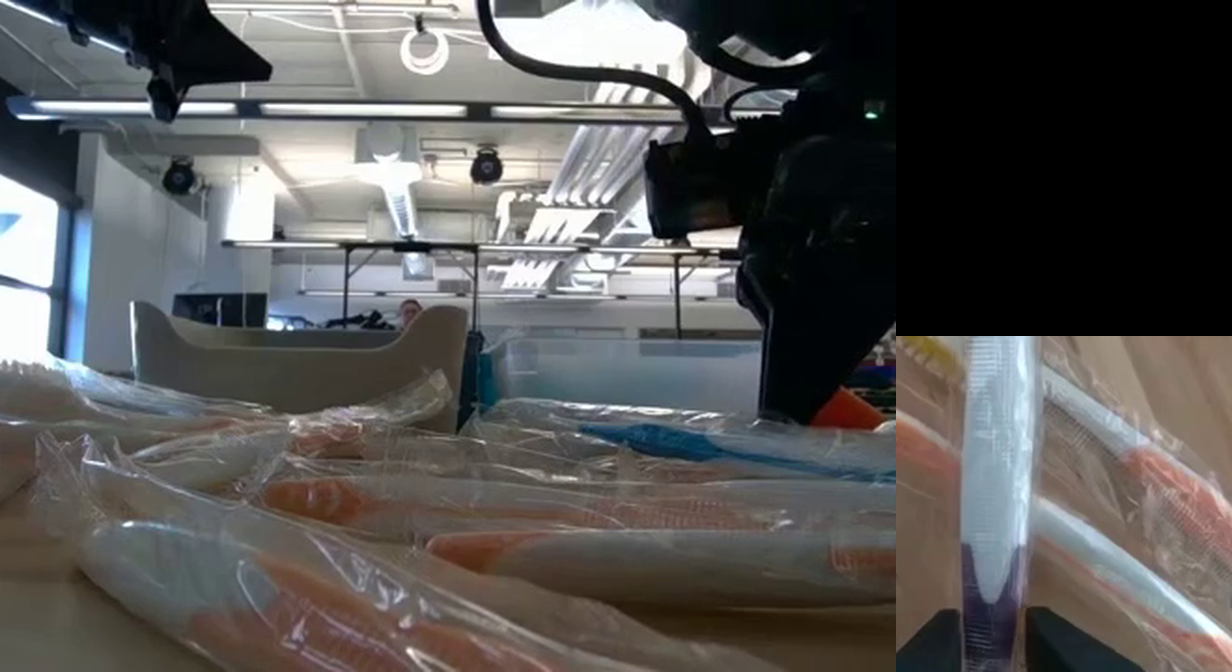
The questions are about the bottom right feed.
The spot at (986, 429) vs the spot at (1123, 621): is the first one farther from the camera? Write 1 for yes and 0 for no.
0
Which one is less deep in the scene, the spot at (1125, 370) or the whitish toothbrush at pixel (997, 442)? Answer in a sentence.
In the depth comparison of the spot at (1125, 370) and the whitish toothbrush at pixel (997, 442), the closer one is the whitish toothbrush at pixel (997, 442).
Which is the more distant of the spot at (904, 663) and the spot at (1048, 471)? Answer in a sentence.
Of the spot at (904, 663) and the spot at (1048, 471), the more distant from the viewpoint is the spot at (1048, 471).
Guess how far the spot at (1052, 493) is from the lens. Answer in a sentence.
The spot at (1052, 493) appears at a camera distance of 118 millimetres.
